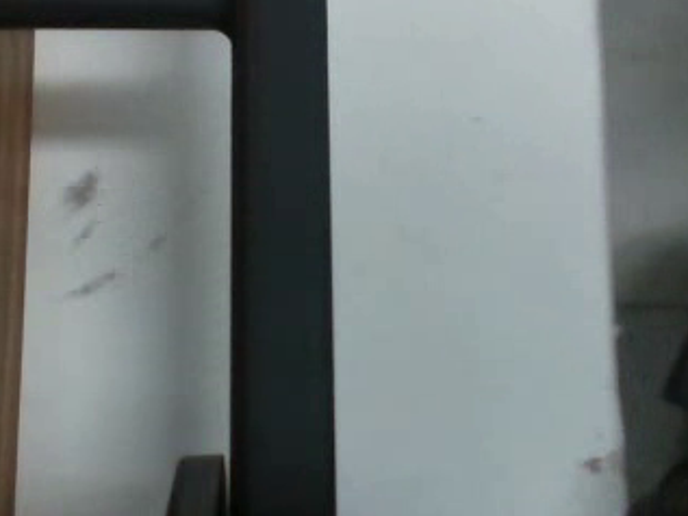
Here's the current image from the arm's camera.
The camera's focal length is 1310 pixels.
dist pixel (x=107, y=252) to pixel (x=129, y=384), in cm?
2.8 cm
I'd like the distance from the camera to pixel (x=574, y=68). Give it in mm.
282 mm
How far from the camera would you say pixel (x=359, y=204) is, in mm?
269 mm
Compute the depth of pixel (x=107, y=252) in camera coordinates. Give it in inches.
10.4 in
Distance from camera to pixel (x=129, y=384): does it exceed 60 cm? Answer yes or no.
No
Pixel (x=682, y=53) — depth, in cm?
122.3 cm
